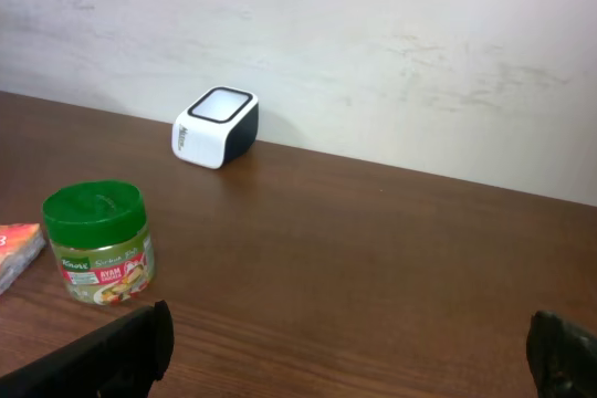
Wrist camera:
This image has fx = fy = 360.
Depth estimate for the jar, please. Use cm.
26.7 cm
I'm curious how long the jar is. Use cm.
9.9 cm
